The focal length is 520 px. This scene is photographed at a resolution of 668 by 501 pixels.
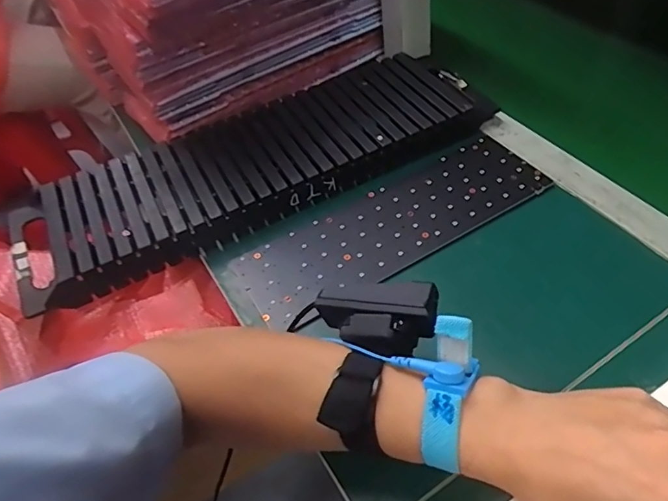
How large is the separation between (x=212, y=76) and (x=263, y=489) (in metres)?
0.823

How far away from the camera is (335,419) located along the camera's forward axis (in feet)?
0.900

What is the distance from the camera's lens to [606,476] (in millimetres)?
222

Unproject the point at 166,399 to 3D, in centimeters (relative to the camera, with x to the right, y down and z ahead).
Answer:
(-9.0, 8.0, 28.9)

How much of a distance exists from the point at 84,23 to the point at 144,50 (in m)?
0.136

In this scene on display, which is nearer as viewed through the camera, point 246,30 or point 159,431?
point 159,431

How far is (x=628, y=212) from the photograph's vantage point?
42.5cm

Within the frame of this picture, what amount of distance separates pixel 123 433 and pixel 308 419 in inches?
3.82

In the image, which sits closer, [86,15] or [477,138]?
[477,138]

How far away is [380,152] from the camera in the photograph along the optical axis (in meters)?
0.482

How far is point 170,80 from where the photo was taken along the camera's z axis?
54.1cm

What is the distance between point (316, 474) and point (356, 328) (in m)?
0.866

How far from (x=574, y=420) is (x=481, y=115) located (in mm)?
348

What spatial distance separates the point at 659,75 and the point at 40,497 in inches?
35.55

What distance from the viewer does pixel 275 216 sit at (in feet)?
1.572

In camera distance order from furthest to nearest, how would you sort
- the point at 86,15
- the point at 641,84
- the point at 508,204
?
the point at 641,84 > the point at 86,15 > the point at 508,204

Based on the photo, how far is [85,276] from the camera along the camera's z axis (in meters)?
0.440

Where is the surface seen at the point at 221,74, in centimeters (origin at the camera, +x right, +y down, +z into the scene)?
(-11.8, -18.6, 56.2)

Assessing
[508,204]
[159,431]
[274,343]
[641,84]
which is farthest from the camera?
[641,84]

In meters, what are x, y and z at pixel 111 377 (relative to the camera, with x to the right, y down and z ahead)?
(-0.118, 0.068, 0.289)

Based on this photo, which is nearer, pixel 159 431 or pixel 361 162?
pixel 159 431

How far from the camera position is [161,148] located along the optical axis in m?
0.524

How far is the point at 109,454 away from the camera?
25.6 cm
